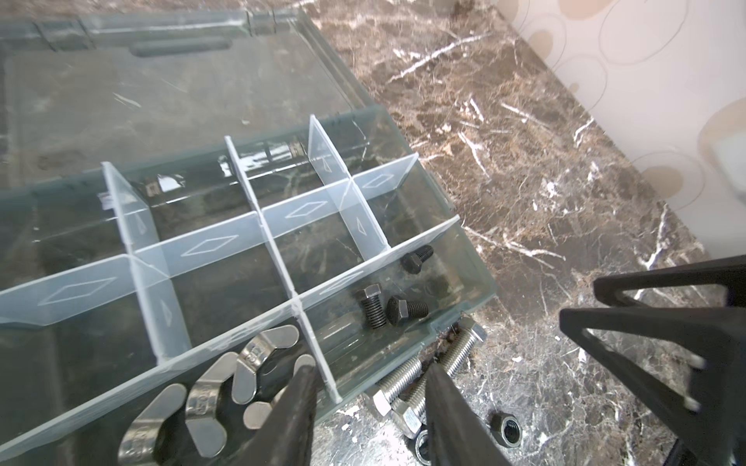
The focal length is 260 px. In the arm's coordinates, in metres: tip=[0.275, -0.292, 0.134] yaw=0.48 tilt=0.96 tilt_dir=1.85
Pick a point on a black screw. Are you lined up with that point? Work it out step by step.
Black screw: pixel (413, 259)
Where the gripper would land if it went straight down: (338, 380)
Gap right in the picture ≈ 0.069 m
Gap up in the picture ≈ 0.088 m
Picture right, in the arm's axes = (cos(yaw), sin(yaw)) = (cos(0.48), sin(0.48)) = (0.887, 0.462)
Picture up, in the arm's axes = (-sin(yaw), cos(yaw)) = (-0.462, 0.887)
Move = gap right × picture right + gap up × picture up = 0.069 × (0.887, 0.462) + 0.088 × (-0.462, 0.887) = (0.021, 0.110) m
Goal = tip + move = (0.275, -0.292) + (0.021, 0.110) = (0.296, -0.182) m
Distance to move = √(0.021² + 0.110²) = 0.112 m
Lined up (within 0.02 m)? 0.112 ≥ 0.02, so no
